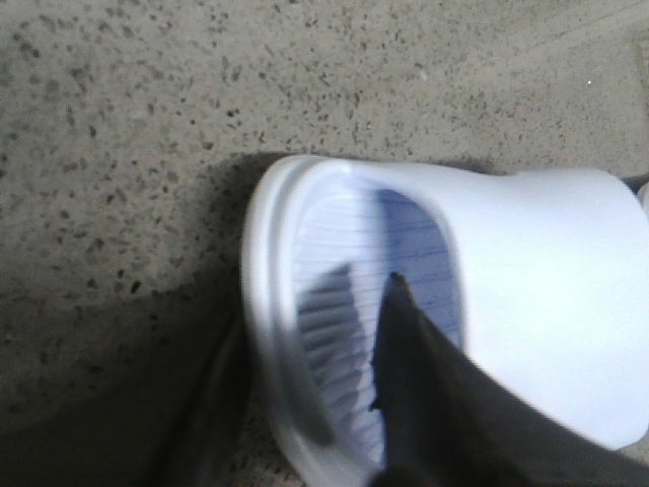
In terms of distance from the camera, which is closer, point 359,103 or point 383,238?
point 383,238

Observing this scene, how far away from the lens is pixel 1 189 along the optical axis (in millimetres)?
102

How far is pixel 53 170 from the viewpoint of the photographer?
109 millimetres

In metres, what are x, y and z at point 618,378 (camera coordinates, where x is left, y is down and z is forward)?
(-0.089, 0.048, 0.153)

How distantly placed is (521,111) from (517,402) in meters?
0.197

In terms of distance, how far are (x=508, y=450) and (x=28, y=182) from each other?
0.103 meters

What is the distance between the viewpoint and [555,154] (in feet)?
0.859

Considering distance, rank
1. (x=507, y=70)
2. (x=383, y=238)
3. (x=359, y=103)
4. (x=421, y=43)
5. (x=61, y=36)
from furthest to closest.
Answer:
(x=507, y=70)
(x=421, y=43)
(x=359, y=103)
(x=383, y=238)
(x=61, y=36)

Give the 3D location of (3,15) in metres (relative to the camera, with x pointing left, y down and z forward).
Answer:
(0.069, -0.044, 0.107)

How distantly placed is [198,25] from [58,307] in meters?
0.081

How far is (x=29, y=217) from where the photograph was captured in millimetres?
105

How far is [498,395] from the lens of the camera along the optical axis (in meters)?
0.081

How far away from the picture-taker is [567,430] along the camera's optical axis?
0.073 meters

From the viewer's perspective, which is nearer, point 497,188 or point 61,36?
point 61,36

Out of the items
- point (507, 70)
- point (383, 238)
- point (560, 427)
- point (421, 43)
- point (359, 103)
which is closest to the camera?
point (560, 427)

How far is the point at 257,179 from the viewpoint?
14.2cm

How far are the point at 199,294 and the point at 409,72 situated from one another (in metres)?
0.121

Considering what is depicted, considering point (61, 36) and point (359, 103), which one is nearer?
point (61, 36)

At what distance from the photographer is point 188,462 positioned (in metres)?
0.075

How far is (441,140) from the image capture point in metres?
0.201

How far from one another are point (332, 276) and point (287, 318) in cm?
2.8

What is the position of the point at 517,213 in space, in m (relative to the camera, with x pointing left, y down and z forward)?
(-0.057, -0.002, 0.149)

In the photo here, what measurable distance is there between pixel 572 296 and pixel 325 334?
74 millimetres
